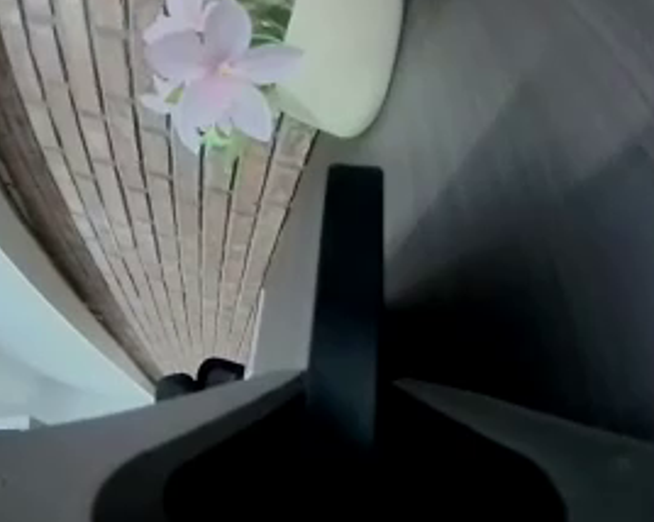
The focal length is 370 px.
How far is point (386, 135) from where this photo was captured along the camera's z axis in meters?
0.220

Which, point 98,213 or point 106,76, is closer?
point 106,76

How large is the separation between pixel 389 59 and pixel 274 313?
19.97 inches

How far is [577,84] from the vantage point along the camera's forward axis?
0.246 feet

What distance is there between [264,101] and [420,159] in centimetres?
8.4

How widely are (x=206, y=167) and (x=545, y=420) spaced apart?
65.4 centimetres

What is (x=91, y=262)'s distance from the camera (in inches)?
42.36

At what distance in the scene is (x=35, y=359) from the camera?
255.8 centimetres

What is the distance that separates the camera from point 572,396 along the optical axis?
7.0 cm

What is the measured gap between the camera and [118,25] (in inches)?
15.32

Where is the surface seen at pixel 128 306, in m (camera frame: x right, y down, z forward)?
(-0.793, 0.201, 1.407)

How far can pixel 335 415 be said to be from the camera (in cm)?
9.5

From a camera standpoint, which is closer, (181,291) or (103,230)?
(103,230)

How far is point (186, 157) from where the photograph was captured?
61.5 centimetres

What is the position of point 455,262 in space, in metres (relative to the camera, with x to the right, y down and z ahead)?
(0.045, 0.001, 0.125)

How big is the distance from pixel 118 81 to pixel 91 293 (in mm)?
1144

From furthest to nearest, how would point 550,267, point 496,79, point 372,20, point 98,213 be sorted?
point 98,213, point 372,20, point 496,79, point 550,267

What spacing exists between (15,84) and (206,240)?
0.523 metres

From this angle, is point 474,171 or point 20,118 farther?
point 20,118

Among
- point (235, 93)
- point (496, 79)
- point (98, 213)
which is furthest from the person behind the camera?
point (98, 213)

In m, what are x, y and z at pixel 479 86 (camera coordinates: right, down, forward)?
(0.058, -0.064, 0.121)

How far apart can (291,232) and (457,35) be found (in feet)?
1.631

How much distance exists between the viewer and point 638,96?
0.058 m
